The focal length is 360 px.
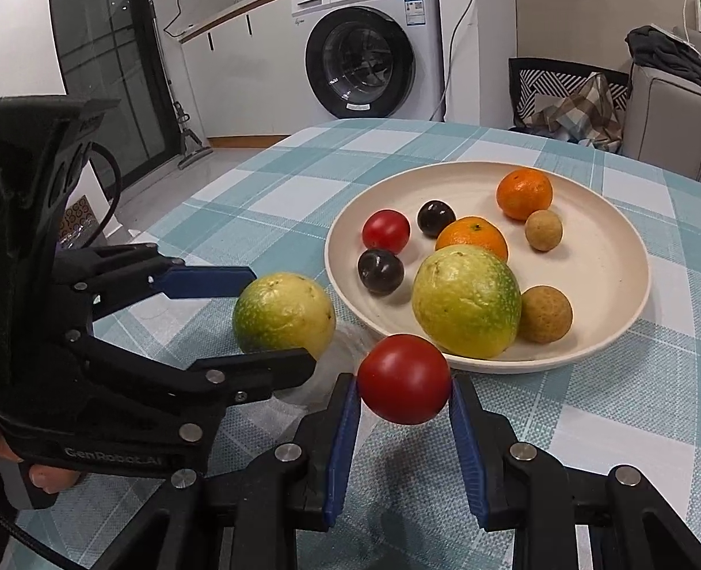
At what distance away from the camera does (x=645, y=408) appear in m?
0.115

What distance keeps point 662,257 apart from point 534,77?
1435 millimetres

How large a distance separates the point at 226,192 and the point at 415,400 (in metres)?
0.351

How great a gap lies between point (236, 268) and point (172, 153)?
2.441 m

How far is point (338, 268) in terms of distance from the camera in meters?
0.200

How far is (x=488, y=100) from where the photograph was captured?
1.079 metres

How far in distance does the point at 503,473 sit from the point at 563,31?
1682 millimetres

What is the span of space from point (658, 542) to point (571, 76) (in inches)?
64.24

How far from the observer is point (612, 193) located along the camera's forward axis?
0.821 feet

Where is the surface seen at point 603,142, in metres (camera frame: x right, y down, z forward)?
(0.919, -0.555, 0.994)

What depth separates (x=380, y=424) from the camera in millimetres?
148

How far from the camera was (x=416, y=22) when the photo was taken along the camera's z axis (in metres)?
0.909

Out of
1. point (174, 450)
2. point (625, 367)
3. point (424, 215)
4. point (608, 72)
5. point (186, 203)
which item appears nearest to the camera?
point (174, 450)

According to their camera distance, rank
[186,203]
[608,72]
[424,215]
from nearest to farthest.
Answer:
1. [424,215]
2. [186,203]
3. [608,72]

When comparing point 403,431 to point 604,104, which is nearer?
point 403,431

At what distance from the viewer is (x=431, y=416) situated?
0.111m

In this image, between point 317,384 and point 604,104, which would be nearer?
point 317,384

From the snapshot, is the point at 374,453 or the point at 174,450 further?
the point at 374,453

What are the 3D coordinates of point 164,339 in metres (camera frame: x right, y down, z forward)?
(-0.130, 0.036, 0.219)

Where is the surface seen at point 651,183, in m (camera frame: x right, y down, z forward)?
(0.306, -0.112, 0.256)

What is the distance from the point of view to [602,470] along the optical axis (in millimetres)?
104

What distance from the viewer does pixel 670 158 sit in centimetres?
54.6

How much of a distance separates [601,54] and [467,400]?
163.9 cm
